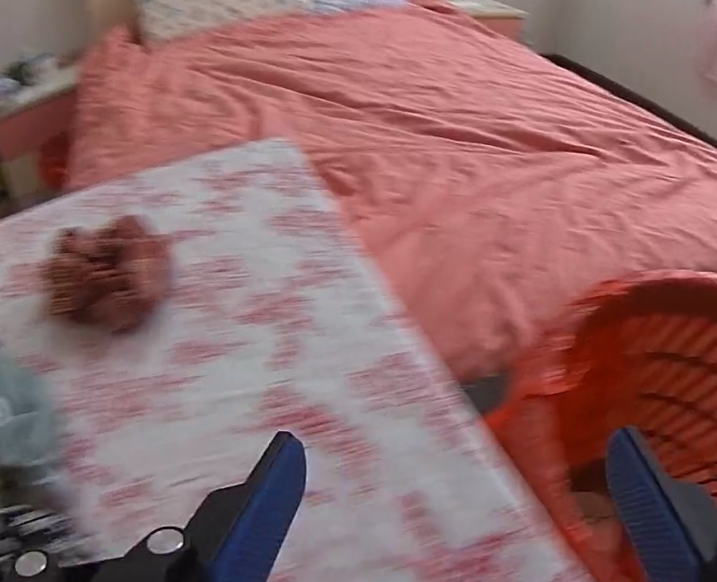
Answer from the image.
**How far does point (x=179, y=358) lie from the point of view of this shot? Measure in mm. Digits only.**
269

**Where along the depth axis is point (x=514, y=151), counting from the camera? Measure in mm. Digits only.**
1001

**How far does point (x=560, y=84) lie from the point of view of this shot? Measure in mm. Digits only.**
1320

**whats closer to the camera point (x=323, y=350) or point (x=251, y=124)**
point (x=323, y=350)

